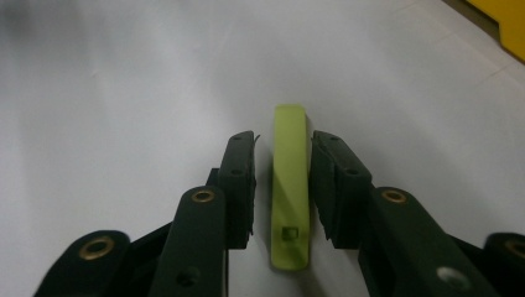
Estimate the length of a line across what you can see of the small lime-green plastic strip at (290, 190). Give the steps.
Real size ≈ 6.2 cm
Edges: (289, 270), (293, 104)
Size in the image = sqrt((293 - 289)^2 + (270 - 104)^2) = 166 px
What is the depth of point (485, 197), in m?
0.105
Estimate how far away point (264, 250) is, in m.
0.099
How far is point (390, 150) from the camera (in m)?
0.115
